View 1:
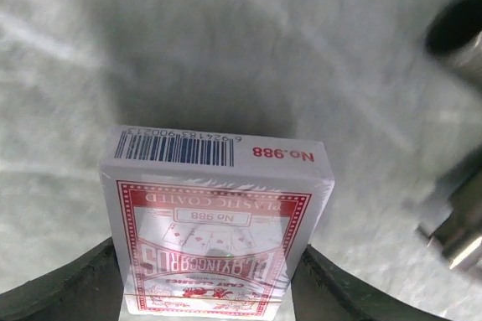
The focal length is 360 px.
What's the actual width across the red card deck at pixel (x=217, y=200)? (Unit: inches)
approx. 2.5 inches

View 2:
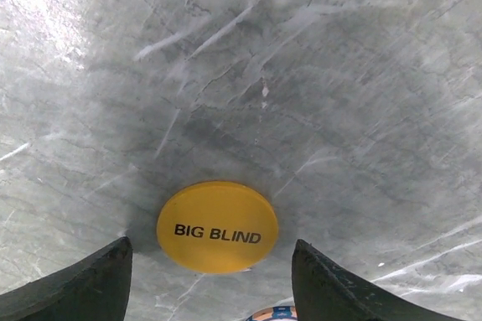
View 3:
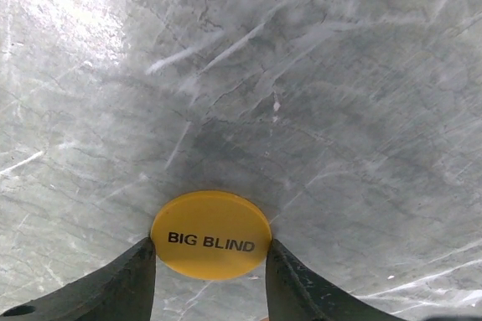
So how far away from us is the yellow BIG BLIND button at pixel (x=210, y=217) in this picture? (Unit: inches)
approx. 5.4 inches

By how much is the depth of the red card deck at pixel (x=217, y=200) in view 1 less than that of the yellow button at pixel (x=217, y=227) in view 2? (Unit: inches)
1.4 inches

